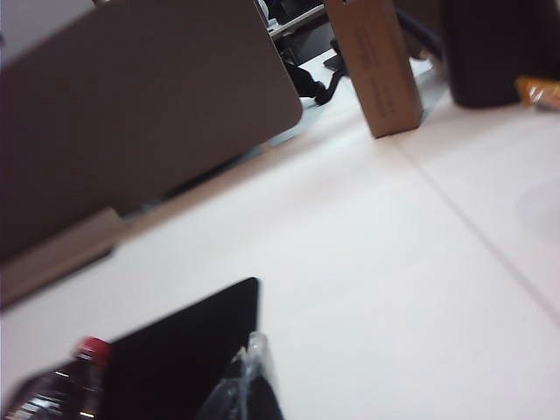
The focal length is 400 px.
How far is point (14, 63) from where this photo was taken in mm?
672

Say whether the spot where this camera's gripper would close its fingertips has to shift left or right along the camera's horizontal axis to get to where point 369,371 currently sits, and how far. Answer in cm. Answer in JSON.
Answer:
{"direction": "right", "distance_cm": 6.5}

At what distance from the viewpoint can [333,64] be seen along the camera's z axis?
107.6 centimetres

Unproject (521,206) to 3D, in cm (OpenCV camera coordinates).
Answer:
(19.2, -0.2, 32.4)

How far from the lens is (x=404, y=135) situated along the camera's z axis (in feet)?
1.78

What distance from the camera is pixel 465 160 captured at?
421 millimetres

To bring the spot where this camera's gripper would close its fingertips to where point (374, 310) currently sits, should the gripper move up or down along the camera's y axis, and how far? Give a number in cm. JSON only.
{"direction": "down", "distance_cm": 4.1}

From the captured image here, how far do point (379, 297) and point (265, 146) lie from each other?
1.722 feet

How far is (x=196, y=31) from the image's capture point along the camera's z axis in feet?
2.17

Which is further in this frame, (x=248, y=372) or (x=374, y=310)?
(x=374, y=310)

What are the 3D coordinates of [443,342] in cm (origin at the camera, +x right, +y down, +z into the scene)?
(10.1, 8.6, 25.6)

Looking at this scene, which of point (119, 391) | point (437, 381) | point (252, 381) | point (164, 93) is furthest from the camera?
point (164, 93)

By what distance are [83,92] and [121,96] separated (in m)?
0.06

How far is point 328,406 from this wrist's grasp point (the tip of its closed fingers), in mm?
191

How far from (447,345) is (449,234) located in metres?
0.11

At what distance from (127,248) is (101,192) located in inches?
6.33

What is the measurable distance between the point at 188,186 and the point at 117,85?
0.24 m

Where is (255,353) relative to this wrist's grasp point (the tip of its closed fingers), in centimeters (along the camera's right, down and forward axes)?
(-1.6, 8.1, 23.0)

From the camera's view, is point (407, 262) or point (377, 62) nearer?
point (407, 262)

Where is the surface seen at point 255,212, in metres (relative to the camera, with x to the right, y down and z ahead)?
(-0.043, 0.005, 0.568)

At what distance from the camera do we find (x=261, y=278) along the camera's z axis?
42.0 centimetres

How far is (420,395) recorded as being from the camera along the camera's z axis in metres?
0.23

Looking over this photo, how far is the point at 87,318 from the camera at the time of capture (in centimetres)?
55.2

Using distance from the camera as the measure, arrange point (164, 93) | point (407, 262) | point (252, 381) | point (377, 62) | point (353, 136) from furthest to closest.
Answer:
point (164, 93), point (353, 136), point (377, 62), point (407, 262), point (252, 381)

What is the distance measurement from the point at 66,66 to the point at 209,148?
272mm

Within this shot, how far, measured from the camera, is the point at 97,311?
55.4 centimetres
